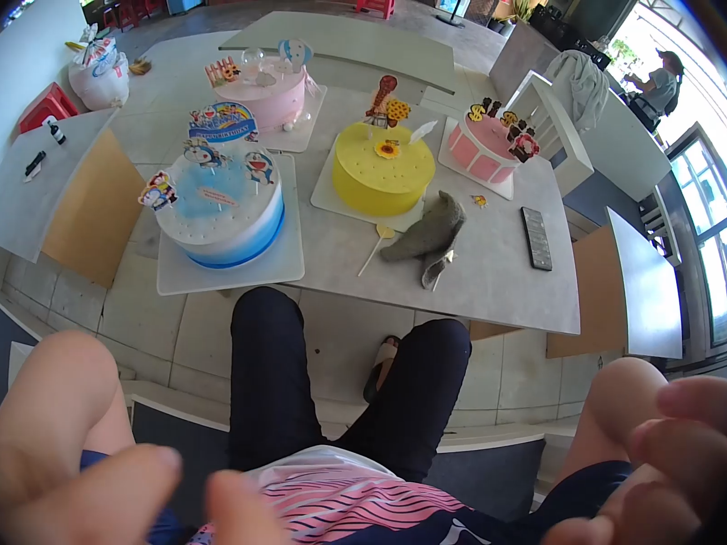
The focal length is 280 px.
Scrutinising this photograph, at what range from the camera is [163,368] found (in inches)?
29.02

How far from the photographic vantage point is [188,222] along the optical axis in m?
0.33

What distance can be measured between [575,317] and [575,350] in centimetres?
82.8

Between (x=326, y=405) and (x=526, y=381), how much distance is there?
0.84 m

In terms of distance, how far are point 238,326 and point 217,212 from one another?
18.2 cm

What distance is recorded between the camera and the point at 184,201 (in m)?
0.34

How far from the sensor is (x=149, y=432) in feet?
1.44

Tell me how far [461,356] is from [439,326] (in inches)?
2.68

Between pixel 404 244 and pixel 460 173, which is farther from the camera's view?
pixel 460 173

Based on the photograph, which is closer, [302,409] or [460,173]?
[302,409]

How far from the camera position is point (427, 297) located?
1.579 feet

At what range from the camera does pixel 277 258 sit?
0.45m

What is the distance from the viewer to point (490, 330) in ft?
3.27

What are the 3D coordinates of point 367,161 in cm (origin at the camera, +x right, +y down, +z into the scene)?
(0.9, -18.8, 44.7)

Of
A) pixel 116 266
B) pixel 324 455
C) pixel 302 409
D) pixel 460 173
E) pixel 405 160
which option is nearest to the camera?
pixel 324 455

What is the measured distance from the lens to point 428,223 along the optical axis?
0.49 metres

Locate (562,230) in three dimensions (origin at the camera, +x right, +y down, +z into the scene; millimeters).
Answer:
(544, -119, 615)

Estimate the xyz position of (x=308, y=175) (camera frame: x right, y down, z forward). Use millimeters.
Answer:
(-104, -189, 511)

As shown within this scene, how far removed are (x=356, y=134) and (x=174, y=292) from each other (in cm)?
42.3

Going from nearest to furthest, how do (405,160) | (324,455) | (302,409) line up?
(324,455), (302,409), (405,160)

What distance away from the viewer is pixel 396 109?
436 millimetres

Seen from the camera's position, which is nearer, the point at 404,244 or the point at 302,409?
the point at 302,409

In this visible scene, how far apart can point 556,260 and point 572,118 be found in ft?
3.10
